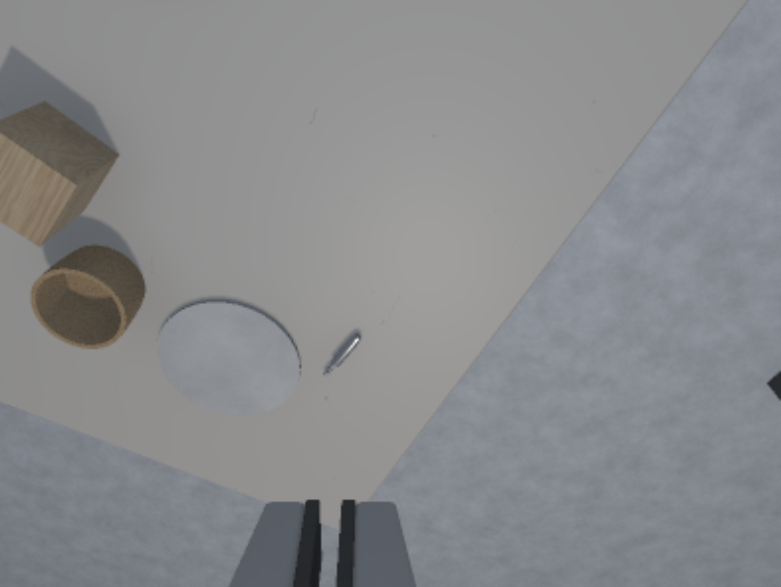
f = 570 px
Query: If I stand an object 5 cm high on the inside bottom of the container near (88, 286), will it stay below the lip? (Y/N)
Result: N
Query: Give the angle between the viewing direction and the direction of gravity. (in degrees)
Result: 33
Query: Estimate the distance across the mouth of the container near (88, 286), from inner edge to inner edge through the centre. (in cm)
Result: 5
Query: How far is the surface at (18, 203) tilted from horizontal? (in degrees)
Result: 0
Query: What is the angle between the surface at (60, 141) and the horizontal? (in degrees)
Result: 90
